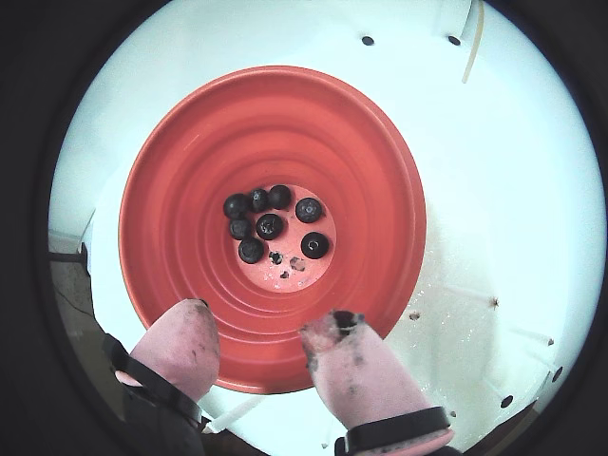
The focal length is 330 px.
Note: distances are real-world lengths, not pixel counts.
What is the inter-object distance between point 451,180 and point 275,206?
0.10m

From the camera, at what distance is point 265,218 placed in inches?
8.42

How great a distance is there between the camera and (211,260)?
20.5 centimetres

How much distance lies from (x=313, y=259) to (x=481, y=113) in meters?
0.12

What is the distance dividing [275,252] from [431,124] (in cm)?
11.9

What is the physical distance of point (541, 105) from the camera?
17.7 cm

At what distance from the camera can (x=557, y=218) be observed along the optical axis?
0.17 meters

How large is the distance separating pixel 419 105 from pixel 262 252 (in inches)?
5.03

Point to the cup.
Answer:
(190, 161)

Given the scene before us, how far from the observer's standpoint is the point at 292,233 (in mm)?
212

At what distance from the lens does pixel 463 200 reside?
0.19 metres

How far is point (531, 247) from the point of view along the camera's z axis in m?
0.17

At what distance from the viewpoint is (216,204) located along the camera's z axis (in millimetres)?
206

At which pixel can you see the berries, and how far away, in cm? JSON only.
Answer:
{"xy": [269, 226], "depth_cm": 21.2}

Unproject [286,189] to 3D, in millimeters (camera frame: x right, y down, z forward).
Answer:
(6, -38, 209)

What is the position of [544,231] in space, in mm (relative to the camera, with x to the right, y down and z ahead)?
(140, -9, 173)
